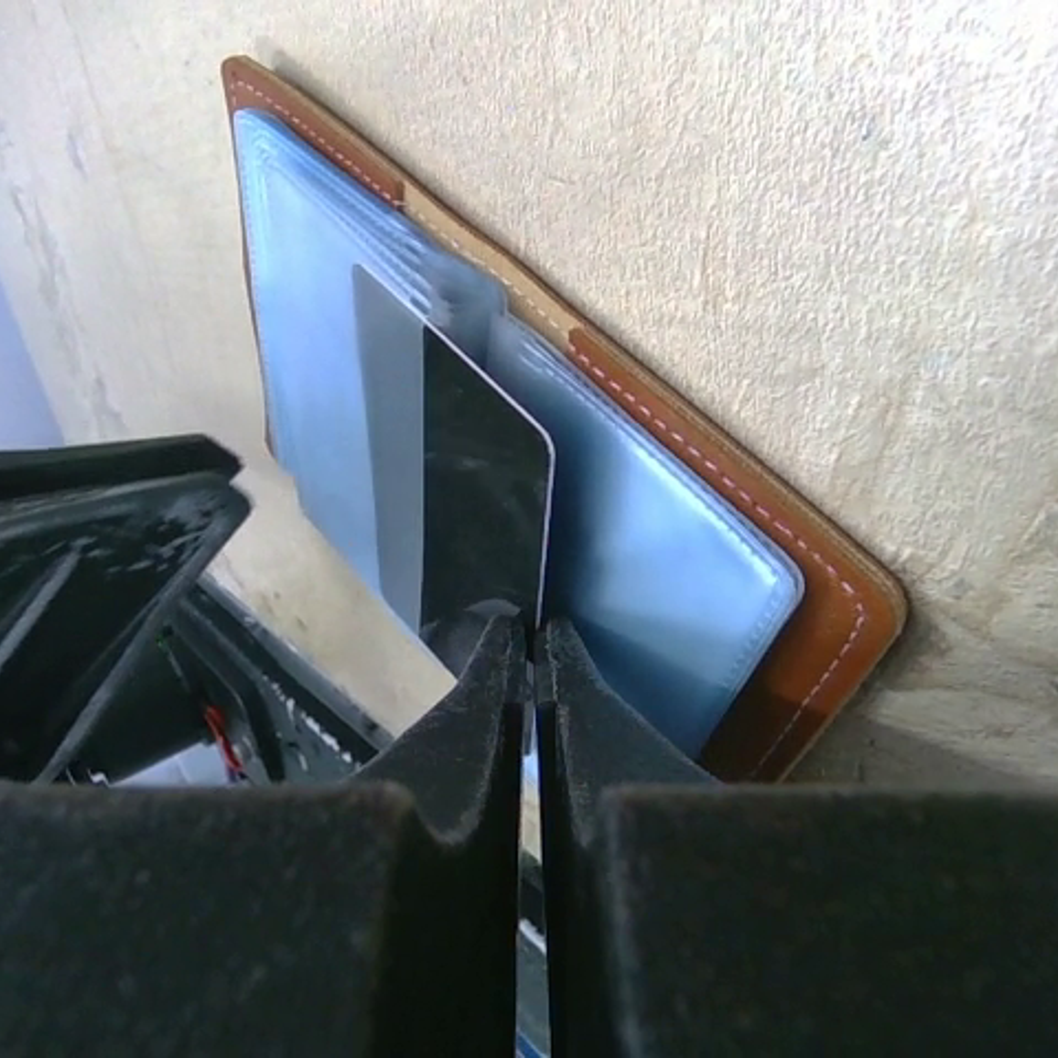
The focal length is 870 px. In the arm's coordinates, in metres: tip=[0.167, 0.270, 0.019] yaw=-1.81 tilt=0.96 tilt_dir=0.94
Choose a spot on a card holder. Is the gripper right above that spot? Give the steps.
Card holder: at (660, 538)
Going straight down, the gripper lands at: (577, 611)
Offset right in the image ≈ 0.026 m
Offset up in the image ≈ 0.032 m
Image right, in the arm's axes = (cos(yaw), sin(yaw)) = (cos(-1.81), sin(-1.81)) = (-0.237, -0.972)
Image up, in the arm's axes = (-sin(yaw), cos(yaw)) = (0.972, -0.237)
Move = offset right × image right + offset up × image up = 0.026 × (-0.237, -0.972) + 0.032 × (0.972, -0.237) = (0.025, -0.033) m
New position = tip + move = (0.167, 0.270) + (0.025, -0.033) = (0.192, 0.237) m
Distance to move = √(0.025² + (-0.033)²) = 0.041 m
Lined up (within 0.02 m)? 0.041 ≥ 0.02, so no
